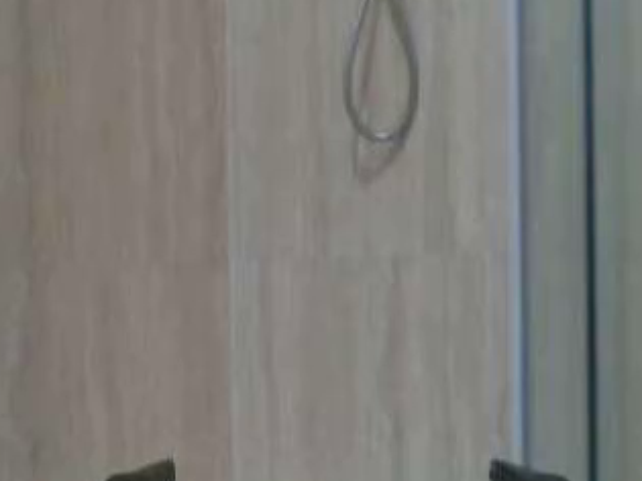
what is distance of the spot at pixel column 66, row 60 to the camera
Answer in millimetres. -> 1144 millimetres.
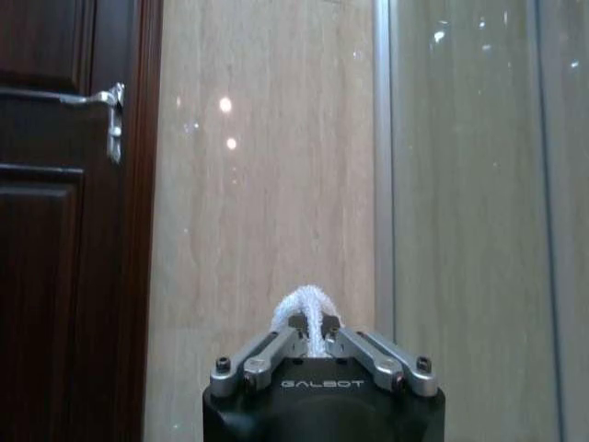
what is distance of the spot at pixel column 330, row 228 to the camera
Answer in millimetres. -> 708 millimetres.
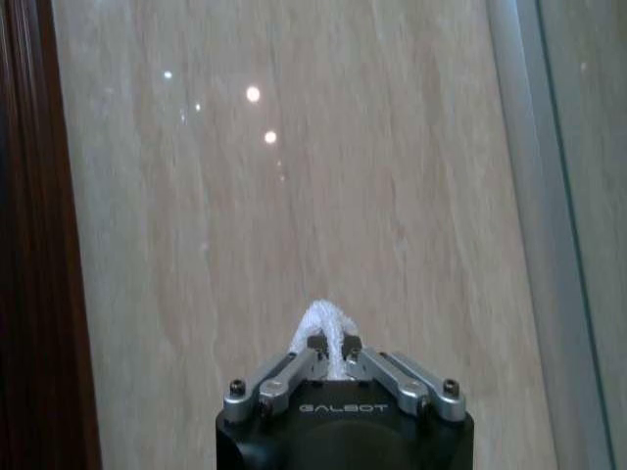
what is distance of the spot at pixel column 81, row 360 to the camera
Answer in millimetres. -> 338 millimetres.
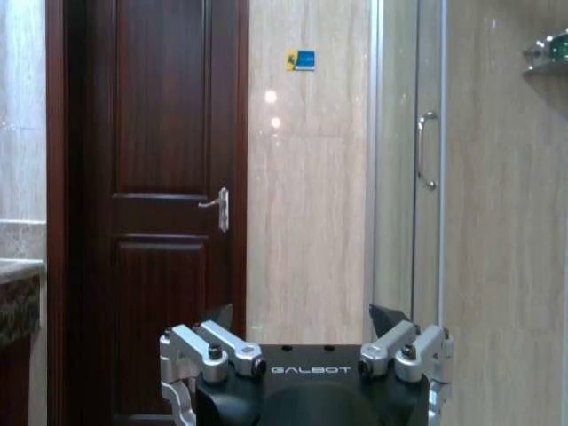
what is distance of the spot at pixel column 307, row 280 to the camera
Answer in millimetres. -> 1242 millimetres.
